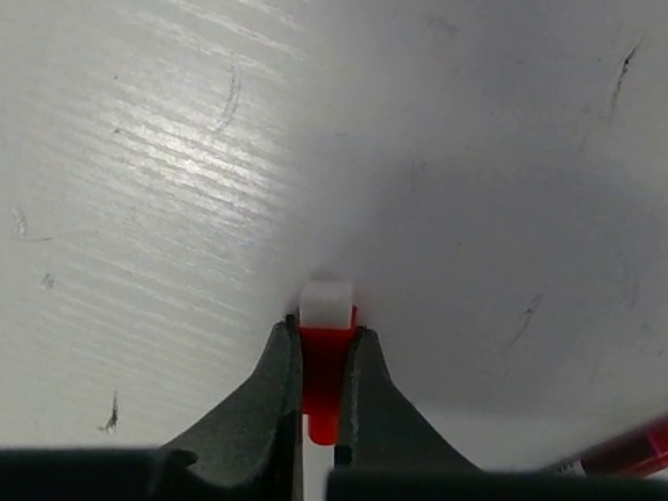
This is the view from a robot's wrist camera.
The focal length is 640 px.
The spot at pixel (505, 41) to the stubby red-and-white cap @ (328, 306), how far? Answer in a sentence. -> Taking depth into account, the spot at pixel (505, 41) and the stubby red-and-white cap @ (328, 306) are 7 cm apart.
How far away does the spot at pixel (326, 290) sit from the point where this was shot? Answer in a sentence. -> In this image, the depth of the spot at pixel (326, 290) is roughly 14 cm.
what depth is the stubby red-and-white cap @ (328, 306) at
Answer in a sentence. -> The distance between the camera and the stubby red-and-white cap @ (328, 306) comes out to 14 cm.
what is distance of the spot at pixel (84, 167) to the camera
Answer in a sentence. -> The spot at pixel (84, 167) is at a depth of 14 cm.
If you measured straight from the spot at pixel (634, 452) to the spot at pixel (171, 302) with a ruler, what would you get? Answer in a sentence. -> Taking depth into account, the spot at pixel (634, 452) and the spot at pixel (171, 302) are 12 cm apart.
